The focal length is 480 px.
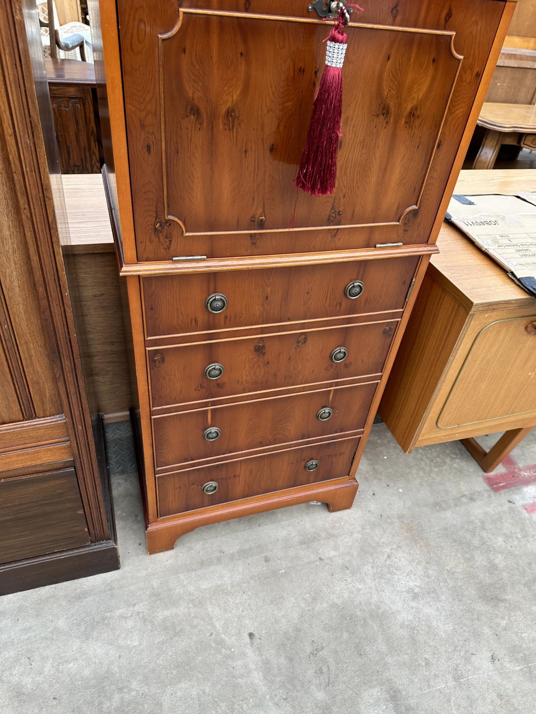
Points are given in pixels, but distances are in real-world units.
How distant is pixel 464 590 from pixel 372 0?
1709 mm

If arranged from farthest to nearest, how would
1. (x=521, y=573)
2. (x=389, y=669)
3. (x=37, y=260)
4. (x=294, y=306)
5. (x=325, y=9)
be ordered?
(x=521, y=573)
(x=389, y=669)
(x=294, y=306)
(x=37, y=260)
(x=325, y=9)

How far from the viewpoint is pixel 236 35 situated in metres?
0.81

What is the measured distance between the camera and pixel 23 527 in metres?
1.36

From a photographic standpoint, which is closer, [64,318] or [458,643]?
[64,318]

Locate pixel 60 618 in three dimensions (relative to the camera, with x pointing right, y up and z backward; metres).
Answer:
(-0.63, -0.79, -1.45)

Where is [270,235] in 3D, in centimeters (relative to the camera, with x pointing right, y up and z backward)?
(1, 27, -106)

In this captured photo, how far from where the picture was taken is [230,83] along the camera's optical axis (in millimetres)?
855

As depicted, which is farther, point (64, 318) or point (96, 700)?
point (96, 700)

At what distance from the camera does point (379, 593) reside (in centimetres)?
161

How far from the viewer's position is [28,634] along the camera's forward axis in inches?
55.5

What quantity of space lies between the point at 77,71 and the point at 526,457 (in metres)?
3.08

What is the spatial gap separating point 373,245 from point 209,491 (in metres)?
0.92

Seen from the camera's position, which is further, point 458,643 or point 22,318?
point 458,643

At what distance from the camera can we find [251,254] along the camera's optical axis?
108 centimetres

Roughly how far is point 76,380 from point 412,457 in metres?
1.50

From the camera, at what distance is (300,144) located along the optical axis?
3.16 ft

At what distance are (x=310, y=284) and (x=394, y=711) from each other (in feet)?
3.97

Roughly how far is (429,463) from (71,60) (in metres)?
3.17

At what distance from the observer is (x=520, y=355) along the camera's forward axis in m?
1.54

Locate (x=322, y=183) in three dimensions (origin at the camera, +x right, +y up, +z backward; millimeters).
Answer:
(106, 338, -934)

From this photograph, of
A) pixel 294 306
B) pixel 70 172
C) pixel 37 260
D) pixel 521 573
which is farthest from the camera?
pixel 70 172

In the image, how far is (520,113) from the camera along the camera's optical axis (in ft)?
12.8
